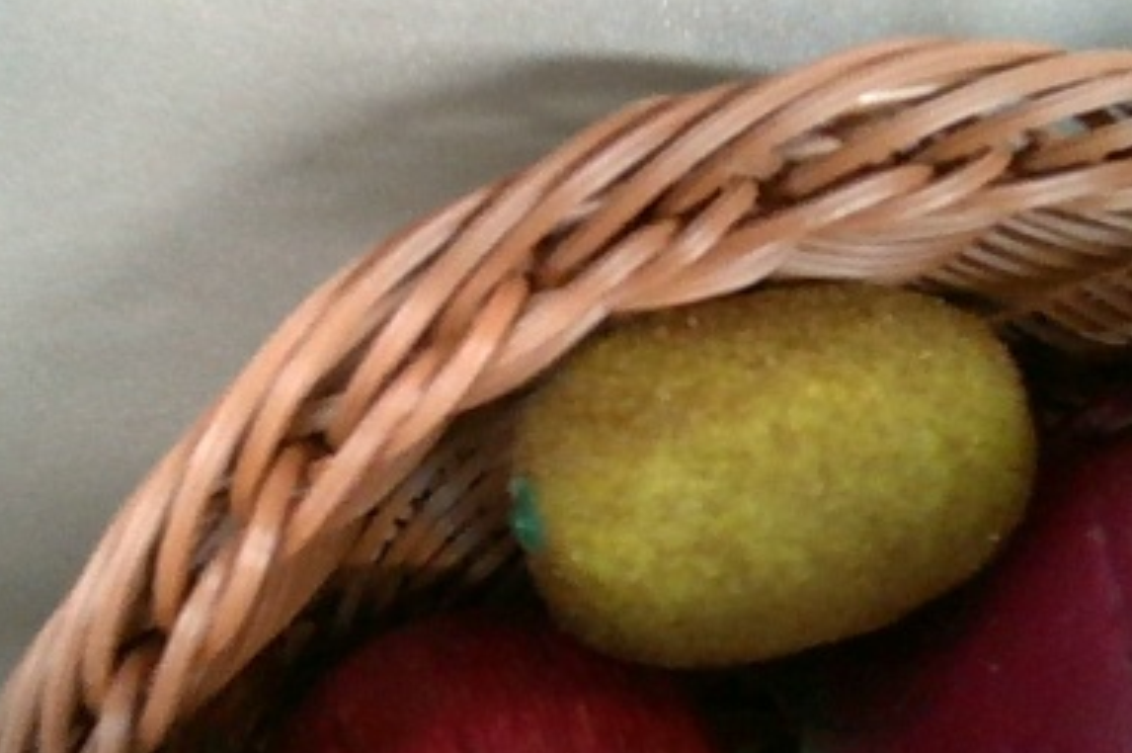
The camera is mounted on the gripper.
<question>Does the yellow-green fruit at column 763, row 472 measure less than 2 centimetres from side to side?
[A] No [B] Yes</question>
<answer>[A]</answer>
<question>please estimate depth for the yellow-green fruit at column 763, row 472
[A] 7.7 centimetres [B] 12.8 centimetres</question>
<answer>[B]</answer>
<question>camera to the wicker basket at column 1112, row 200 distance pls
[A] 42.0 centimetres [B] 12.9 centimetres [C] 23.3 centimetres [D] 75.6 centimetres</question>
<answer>[B]</answer>
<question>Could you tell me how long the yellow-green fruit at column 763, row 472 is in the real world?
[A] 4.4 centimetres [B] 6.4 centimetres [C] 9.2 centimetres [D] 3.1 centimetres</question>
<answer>[B]</answer>
